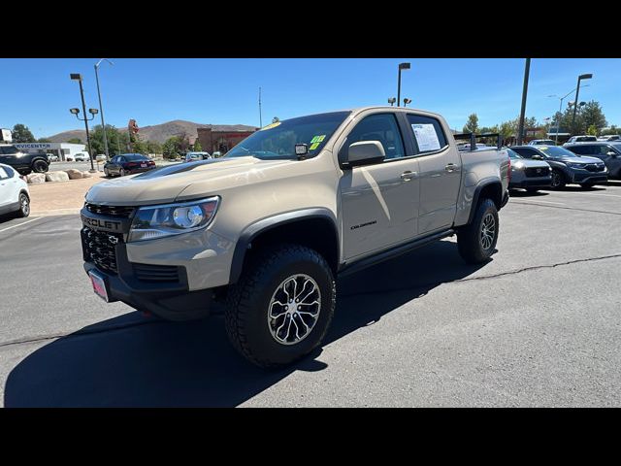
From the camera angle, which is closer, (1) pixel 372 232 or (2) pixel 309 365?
(2) pixel 309 365

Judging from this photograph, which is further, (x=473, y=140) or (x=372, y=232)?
(x=473, y=140)

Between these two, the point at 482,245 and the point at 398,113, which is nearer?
the point at 398,113

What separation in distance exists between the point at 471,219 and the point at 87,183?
826 inches

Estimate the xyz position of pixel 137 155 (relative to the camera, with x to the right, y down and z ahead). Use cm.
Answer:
(-1149, -512, 2417)

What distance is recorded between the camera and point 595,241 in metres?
5.91

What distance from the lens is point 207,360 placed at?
2.82 meters

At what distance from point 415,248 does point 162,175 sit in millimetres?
2525

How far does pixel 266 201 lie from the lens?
243 cm

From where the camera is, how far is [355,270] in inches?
124

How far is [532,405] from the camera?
2.19 m

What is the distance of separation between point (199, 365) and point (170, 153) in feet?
273

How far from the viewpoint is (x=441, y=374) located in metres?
2.52

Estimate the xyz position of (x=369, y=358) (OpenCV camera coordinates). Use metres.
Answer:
(0.44, 0.95, 2.75)

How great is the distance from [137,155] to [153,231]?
24934 millimetres

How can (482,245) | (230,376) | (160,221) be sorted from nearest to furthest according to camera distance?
(160,221) → (230,376) → (482,245)

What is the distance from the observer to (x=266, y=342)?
2.45 m

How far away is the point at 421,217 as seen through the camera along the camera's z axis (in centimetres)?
380

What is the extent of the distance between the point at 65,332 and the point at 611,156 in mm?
18597

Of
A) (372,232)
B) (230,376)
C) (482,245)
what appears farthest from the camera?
(482,245)

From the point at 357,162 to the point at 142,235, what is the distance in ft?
5.57

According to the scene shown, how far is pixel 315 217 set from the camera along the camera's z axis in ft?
8.78

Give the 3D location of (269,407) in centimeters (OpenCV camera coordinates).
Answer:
(-26, 109, 227)
